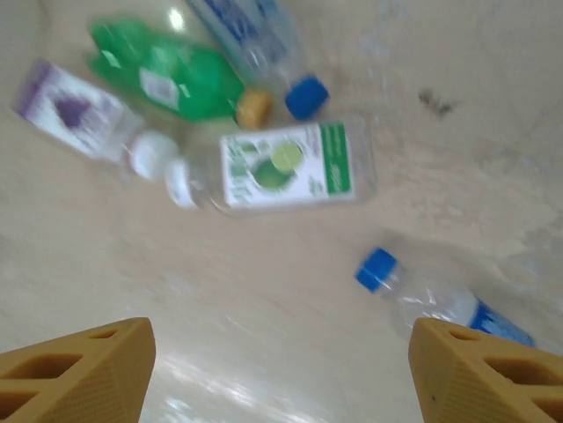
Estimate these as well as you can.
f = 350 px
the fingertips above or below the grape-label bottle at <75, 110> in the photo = below
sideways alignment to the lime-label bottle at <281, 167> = 0.1 centimetres left
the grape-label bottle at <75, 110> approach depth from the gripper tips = 22.5 centimetres
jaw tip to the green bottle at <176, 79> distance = 22.3 centimetres
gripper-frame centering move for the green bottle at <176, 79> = 8.0 centimetres left, 4.3 centimetres up
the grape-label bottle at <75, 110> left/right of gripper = left
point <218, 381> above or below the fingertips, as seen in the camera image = below
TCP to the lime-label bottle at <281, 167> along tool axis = 17.3 centimetres
